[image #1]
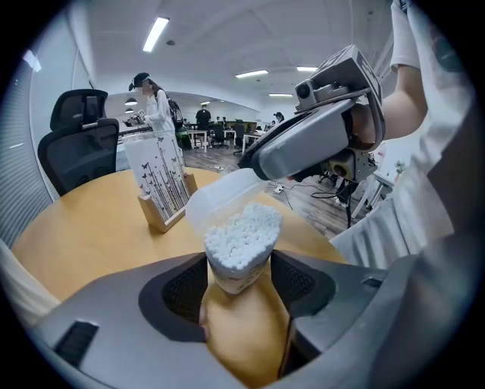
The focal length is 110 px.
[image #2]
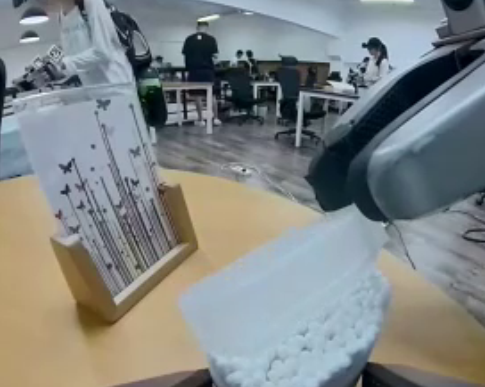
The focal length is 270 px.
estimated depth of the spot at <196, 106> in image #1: 4054 mm
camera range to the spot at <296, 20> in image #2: 5032 mm
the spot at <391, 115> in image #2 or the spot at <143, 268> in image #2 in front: the spot at <391, 115> in image #2
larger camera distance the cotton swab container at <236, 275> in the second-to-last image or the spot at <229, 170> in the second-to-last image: the spot at <229, 170> in the second-to-last image
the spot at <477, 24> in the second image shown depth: 91 mm
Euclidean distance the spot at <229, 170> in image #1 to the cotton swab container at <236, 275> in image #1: 2495 mm
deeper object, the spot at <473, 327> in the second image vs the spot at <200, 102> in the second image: the spot at <200, 102> in the second image
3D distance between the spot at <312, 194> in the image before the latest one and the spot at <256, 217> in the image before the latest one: 2112 mm
